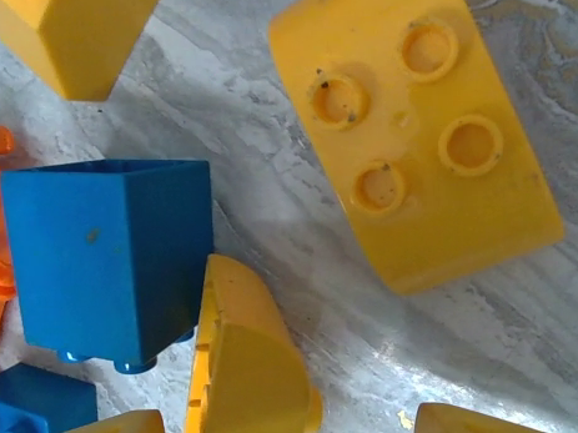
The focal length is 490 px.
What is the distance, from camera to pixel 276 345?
84 mm

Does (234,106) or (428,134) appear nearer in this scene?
(428,134)

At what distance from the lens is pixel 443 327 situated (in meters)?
0.104

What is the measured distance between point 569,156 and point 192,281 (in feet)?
0.264

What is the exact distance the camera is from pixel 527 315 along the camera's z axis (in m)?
0.098

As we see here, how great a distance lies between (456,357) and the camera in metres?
0.104

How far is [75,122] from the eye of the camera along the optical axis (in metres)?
0.128

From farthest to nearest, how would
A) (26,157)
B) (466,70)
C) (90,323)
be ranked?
1. (26,157)
2. (90,323)
3. (466,70)

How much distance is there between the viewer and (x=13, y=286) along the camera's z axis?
120 millimetres

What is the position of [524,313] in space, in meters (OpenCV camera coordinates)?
(0.048, 0.020, 0.098)

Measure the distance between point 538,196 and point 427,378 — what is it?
0.165 feet

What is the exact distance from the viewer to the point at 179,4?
4.41 inches

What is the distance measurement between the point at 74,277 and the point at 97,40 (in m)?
0.051

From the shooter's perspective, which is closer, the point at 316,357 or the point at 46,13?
the point at 46,13

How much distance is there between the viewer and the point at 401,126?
0.265ft

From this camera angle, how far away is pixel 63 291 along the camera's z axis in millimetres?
98

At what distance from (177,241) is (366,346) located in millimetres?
49

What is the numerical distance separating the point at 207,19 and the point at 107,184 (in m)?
0.046

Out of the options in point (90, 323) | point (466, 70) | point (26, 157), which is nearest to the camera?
point (466, 70)

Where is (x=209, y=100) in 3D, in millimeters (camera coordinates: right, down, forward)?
(-18, -27, 114)

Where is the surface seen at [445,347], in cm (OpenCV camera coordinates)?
(3.4, 2.9, 10.5)

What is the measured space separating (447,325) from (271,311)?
0.039m

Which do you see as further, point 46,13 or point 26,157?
point 26,157
